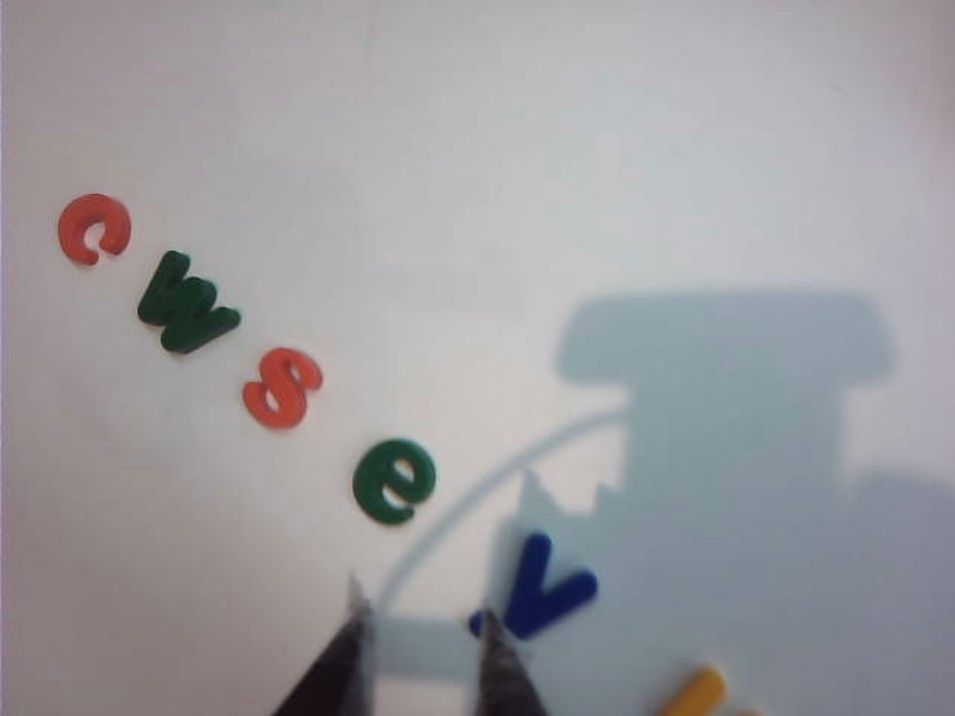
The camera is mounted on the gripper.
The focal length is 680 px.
Which way must you shift to be aligned with the orange letter near [276, 364]: left or right?
left
How far forward until the jaws are level with the orange letter near [276, 364]? (in cm) Number only.
11.2
